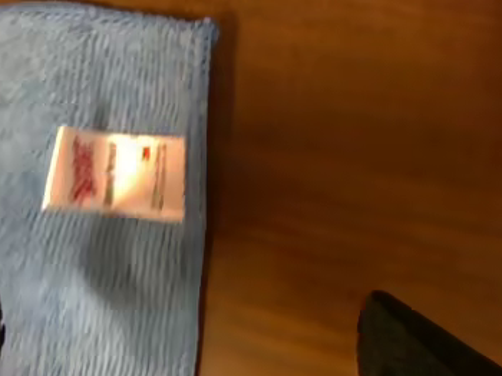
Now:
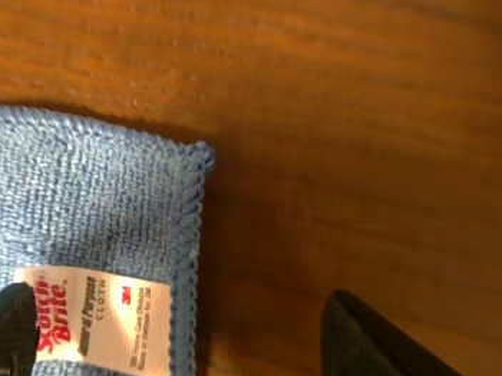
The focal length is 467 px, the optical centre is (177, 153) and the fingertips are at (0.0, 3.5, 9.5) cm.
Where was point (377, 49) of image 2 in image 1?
out of view
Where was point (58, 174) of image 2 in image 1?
[84, 55]
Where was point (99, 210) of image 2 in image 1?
[121, 82]
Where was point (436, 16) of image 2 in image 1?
out of view
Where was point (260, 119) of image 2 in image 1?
[255, 2]
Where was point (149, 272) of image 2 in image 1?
[165, 129]
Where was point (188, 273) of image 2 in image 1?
[198, 125]
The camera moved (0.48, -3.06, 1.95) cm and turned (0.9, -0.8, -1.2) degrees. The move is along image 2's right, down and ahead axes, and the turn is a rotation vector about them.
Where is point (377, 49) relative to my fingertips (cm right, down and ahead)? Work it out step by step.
Same point in image 1: out of view, so can't triangulate
Estimated depth ≈ 10.6 cm
Right of the camera = (x - centre x) · depth / focal length = (377 - 177) · 10.6 / 467 = 4.5 cm
Down from the camera = (y - centre y) · depth / focal length = (49 - 153) · 10.6 / 467 = -2.4 cm
Offset = (right, down, depth) - fingertips = (4.5, -2.4, 10.6) - (0.0, 3.5, 9.5) = (4.5, -5.9, 1.1) cm
Is that point where the fingertips would close? no
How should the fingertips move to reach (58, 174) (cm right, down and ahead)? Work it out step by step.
Same point in image 1: (84, 55)
Lens distortion: small
Corrected for the turn = (84, 55) rotated by (-0.9, 0.8, 1.2) degrees = (93, 61)
Disparity in y = 61 - 174 = -113 px
Pixels from centre = 61 - 153 = -92 px
Depth = (focal length · move down - pixels from centre · move ahead) / disparity = (467 · (-3.06) - (-92) · 1.95) / (-113) = (-1429.02 - (-179.4)) / (-113) = -1249.62 / (-113) = 11.1 cm
Right of the camera = (x - centre x) · depth / focal length = (58 - 177) · 11.1 / 467 = -2.8 cm
Down from the camera = (y - centre y) · depth / focal length = (174 - 153) · 11.1 / 467 = 0.5 cm
Offset = (right, down, depth) - fingertips = (-2.8, 0.5, 11.1) - (0.0, 3.5, 9.5) = (-2.8, -3.0, 1.6) cm
Is that point where the fingertips would close? no
